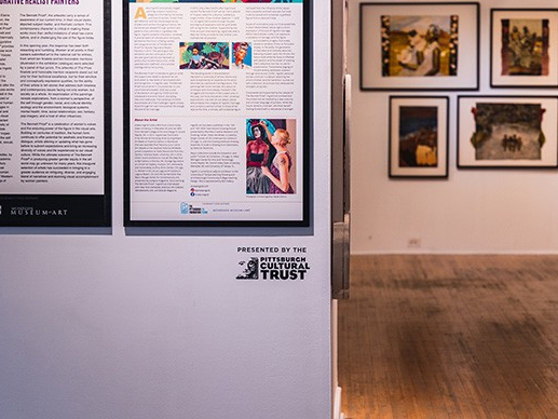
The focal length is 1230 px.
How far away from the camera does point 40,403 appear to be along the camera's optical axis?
4.69 m

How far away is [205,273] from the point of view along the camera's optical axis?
15.2 ft

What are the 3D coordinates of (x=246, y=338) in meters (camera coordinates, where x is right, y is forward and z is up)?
(-0.12, 4.64, -0.48)

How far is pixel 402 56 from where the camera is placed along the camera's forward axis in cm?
1314

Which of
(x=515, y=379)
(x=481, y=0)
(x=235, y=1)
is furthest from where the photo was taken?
(x=481, y=0)

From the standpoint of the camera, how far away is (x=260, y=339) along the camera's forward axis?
4.64 metres

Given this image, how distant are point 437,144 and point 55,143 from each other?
350 inches

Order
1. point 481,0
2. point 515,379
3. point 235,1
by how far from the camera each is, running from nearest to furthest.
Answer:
point 235,1
point 515,379
point 481,0

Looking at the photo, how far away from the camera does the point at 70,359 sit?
4679mm

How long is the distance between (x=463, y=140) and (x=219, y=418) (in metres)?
8.86

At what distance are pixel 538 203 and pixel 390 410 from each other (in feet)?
23.0

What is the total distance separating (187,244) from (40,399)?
81 centimetres

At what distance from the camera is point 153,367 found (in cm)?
466

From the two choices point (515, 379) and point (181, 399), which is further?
point (515, 379)

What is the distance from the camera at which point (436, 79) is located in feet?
43.1

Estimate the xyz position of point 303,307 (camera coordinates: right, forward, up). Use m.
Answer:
(0.09, 4.63, -0.37)

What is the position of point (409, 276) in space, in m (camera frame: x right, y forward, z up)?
(1.23, 11.55, -0.63)

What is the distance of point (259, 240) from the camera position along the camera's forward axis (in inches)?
182

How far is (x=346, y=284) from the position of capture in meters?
4.73

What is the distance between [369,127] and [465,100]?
3.50 ft

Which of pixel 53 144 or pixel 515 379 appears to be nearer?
pixel 53 144

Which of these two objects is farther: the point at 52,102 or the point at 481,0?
the point at 481,0

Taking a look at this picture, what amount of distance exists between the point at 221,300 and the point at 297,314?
0.95 feet
